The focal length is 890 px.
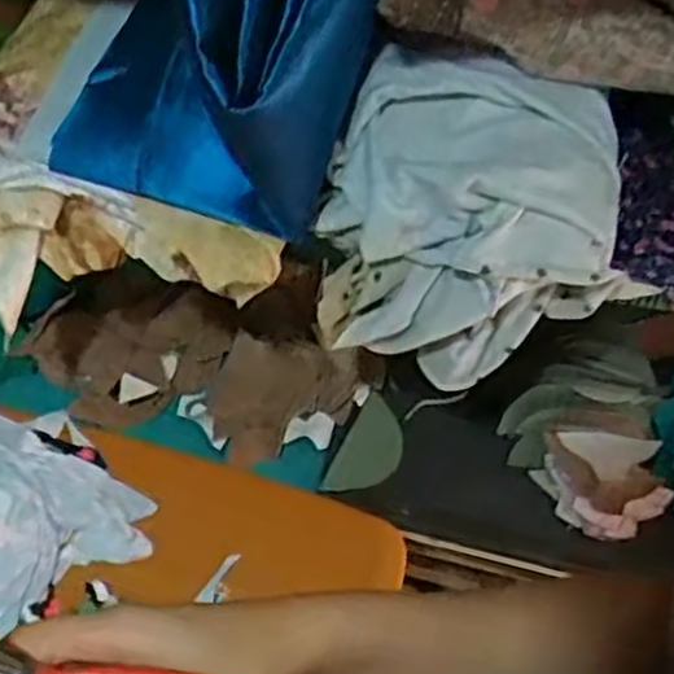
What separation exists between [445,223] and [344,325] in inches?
4.21

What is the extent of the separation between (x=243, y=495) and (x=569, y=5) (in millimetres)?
392

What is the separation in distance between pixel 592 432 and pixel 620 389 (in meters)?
0.049

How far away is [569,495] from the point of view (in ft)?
2.467

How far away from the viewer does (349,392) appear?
2.662 feet

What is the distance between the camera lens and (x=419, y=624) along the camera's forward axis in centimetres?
36.3

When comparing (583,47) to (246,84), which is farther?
(583,47)

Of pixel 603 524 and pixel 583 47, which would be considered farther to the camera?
pixel 603 524

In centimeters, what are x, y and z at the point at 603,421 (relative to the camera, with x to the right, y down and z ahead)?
(23.1, 7.5, 78.3)

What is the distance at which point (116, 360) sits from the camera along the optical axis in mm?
823

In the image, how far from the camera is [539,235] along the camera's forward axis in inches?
21.44

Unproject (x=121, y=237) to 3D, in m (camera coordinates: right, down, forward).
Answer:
(-0.148, -0.068, 0.608)

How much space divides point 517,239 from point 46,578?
0.385m

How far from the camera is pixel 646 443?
77.7cm

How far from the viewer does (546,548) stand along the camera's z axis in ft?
2.443

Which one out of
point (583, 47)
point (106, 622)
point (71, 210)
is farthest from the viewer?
point (71, 210)

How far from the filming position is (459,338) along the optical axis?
0.609 meters

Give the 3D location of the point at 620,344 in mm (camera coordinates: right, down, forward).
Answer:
(256, 7, 821)

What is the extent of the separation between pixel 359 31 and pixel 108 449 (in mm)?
352

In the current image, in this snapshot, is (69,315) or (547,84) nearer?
(547,84)

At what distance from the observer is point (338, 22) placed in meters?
0.574

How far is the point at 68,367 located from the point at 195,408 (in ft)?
0.415

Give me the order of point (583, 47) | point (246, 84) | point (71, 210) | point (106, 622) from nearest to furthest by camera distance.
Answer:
1. point (106, 622)
2. point (246, 84)
3. point (583, 47)
4. point (71, 210)
